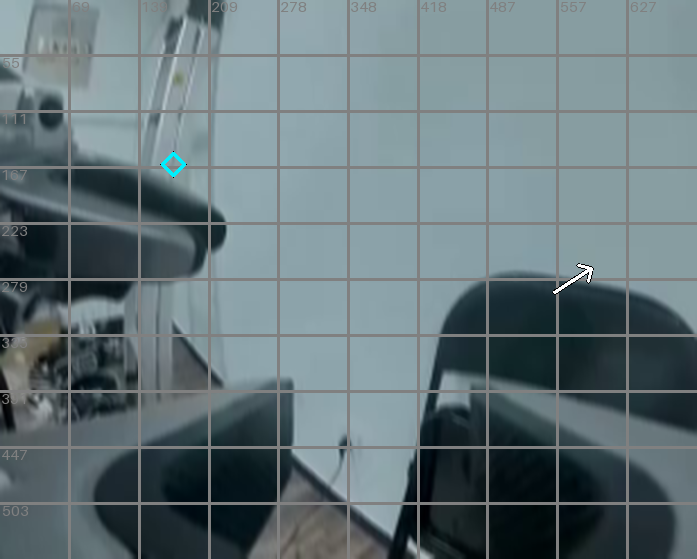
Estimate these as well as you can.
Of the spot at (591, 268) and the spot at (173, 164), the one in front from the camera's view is the spot at (591, 268).
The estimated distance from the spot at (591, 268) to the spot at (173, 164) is 1.675 metres.
